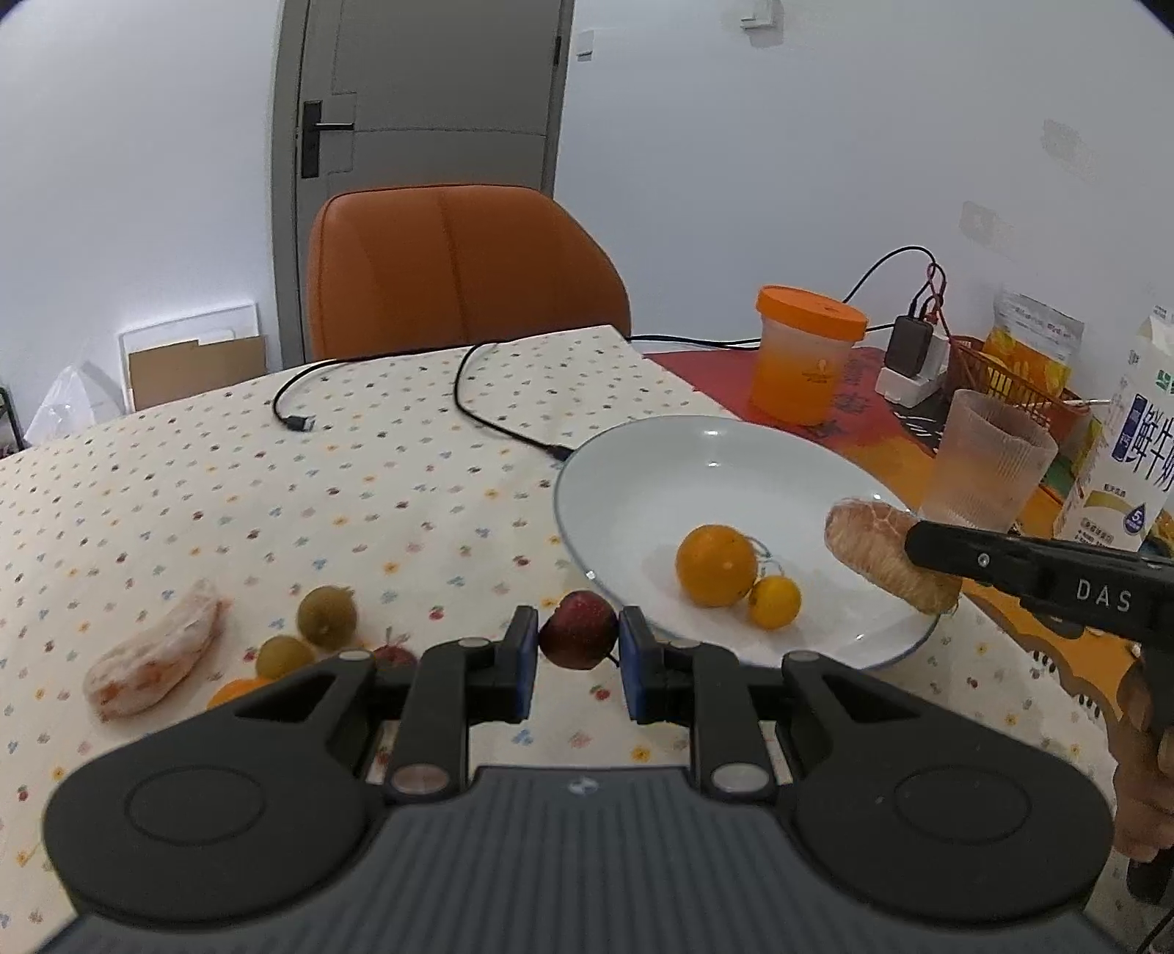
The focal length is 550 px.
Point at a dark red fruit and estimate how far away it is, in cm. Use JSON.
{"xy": [580, 630], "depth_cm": 14.2}
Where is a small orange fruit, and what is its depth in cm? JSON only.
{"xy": [776, 597], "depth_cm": 23.3}
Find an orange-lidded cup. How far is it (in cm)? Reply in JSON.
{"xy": [808, 332], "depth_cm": 41.2}
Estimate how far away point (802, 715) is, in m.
0.08
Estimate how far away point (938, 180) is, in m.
0.61
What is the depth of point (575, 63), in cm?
132.6
